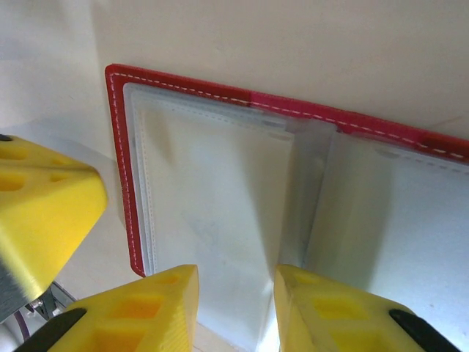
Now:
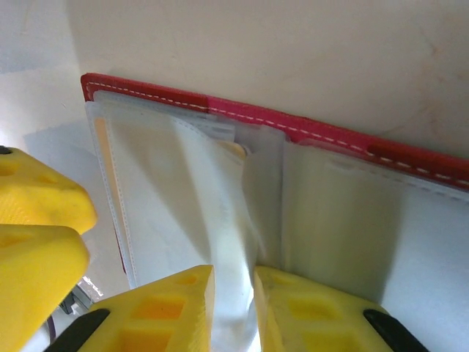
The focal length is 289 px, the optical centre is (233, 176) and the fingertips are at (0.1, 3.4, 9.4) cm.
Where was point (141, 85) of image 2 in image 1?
[175, 78]
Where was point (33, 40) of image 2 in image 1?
[39, 27]
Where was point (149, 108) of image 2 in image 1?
[186, 100]
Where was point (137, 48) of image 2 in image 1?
[173, 39]
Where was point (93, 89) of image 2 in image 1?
[119, 80]
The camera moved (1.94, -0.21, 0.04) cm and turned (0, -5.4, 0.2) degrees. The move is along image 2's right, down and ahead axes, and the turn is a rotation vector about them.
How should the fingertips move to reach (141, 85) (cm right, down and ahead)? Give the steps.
In image 1: (175, 78)
Lens distortion: small
Corrected for the turn = (175, 78) rotated by (0, 5.4, -0.2) degrees = (203, 80)
Shift in x = 203 − 141 = 62 px
Pixels from centre = 203 − 233 = -30 px
Depth = (focal length × move right − pixels from centre × move ahead) / shift = (289 × 1.94 − (-30) × 0.04) / 62 = (560.66 − (-1.2)) / 62 = 561.86 / 62 = 9.1 cm
Right of the camera = (x − centre x) × depth / focal length = (141 − 233) × 9.1 / 289 = -2.9 cm
Down from the camera = (y − centre y) × depth / focal length = (85 − 176) × 9.1 / 289 = -2.9 cm
From the fingertips = (right, down, depth) − fingertips = (-2.9, -2.9, 9.1) − (0.1, 3.4, 9.4) = (-3.0, -6.3, -0.3) cm
Would closing now pinch that exact spot? no
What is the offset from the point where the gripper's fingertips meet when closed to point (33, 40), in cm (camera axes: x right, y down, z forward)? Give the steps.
In image 1: (39, 27)
Lens distortion: small
Corrected for the turn = (39, 27) rotated by (0, 5.4, -0.2) degrees = (76, 36)
Shift in x = 76 − 33 = 43 px
Pixels from centre = 76 − 233 = -157 px
Depth = (focal length × move right − pixels from centre × move ahead) / shift = (289 × 1.94 − (-157) × 0.04) / 43 = (560.66 − (-6.28)) / 43 = 566.94 / 43 = 13.2 cm
Right of the camera ≈ -9.3 cm
Down from the camera ≈ -6.3 cm
From the fingertips = (right, down, depth) − fingertips = (-9.3, -6.3, 13.2) − (0.1, 3.4, 9.4) = (-9.4, -9.7, 3.8) cm
Would closing now pinch that exact spot? no
